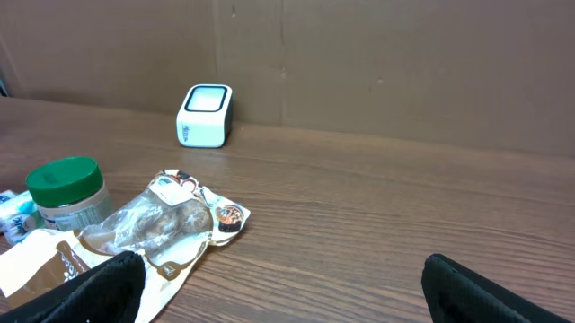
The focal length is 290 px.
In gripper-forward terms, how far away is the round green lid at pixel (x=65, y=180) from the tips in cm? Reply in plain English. About 19.1 cm, forward only.
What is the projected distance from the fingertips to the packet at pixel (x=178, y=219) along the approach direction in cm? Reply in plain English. Roughly 19.8 cm ahead of the tips.
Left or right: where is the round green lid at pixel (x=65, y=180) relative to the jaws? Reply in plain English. Left, judging by the image.
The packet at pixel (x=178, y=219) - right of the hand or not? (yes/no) no
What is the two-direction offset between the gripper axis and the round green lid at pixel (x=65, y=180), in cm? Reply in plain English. The gripper should go 23.0 cm to the left and 7.3 cm down.
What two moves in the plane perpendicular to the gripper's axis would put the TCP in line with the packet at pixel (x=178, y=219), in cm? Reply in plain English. To center the packet at pixel (x=178, y=219) on the tool axis, the gripper moves 12.1 cm to the left and 12.5 cm down.
